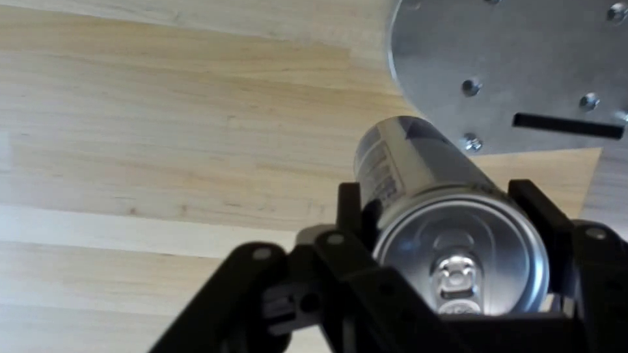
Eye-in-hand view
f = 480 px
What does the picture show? A black gripper is holding a drink can above a light wooden surface.
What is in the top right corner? It is a grey metal plate with screws and a dark slot.
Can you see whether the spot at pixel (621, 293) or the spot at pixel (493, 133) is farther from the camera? Looks like the spot at pixel (493, 133).
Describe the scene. A black gripper holds a metal drink can with its pull-tab end facing the camera. Below it is a light wooden surface with visible grain. A grey metal plate with screws and a dark slot sits at the upper right.
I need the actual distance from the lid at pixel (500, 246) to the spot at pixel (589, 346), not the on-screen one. About 2.5 inches, straight-line.
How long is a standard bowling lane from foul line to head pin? 60 feet, about 18.3 m
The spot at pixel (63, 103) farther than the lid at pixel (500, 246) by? I'd say 9.7 inches.
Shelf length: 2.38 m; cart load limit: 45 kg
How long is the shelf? 2.38 m
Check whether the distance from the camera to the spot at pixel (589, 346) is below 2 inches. No
